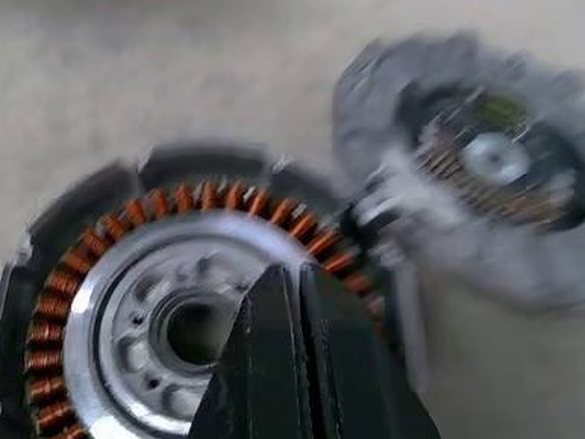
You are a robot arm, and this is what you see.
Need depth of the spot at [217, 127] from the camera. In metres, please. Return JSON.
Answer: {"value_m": 0.181}
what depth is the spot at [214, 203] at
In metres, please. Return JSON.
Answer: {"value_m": 0.141}
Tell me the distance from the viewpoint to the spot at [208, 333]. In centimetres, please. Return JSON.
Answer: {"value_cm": 12.9}
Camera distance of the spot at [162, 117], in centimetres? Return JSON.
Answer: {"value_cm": 18.2}
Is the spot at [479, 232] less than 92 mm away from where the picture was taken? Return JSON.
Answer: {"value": false}
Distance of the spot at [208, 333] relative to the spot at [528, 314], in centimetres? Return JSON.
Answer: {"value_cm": 7.8}
